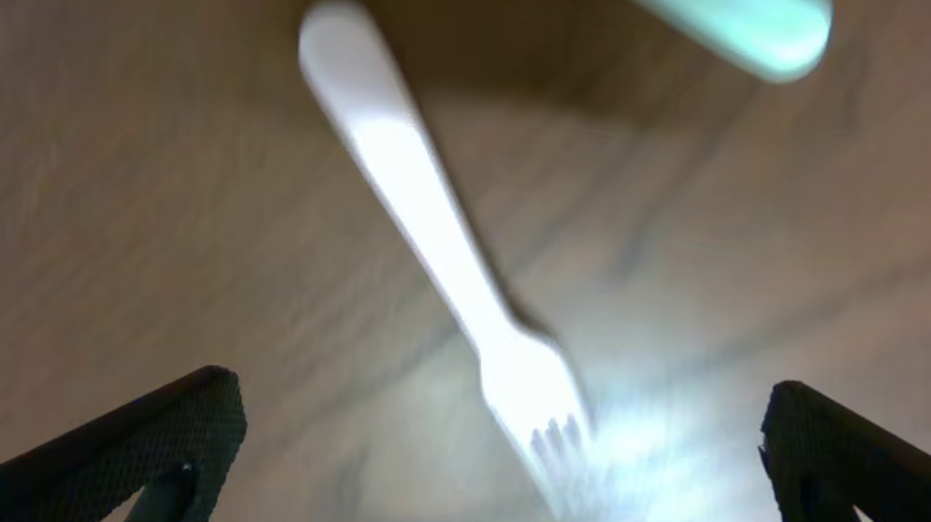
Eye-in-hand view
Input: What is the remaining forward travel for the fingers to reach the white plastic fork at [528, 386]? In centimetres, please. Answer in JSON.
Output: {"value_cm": 6.5}
